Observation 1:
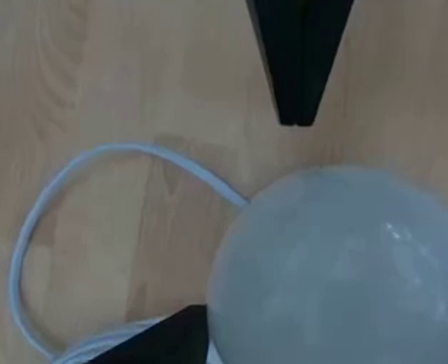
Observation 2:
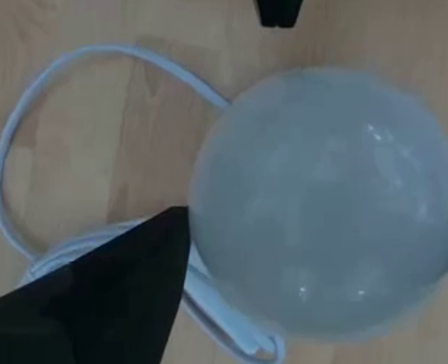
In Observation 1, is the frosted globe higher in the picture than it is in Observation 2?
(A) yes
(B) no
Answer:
(B) no
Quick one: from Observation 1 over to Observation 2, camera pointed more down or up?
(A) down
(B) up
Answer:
(A) down
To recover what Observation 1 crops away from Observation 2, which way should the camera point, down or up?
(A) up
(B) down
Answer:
(B) down
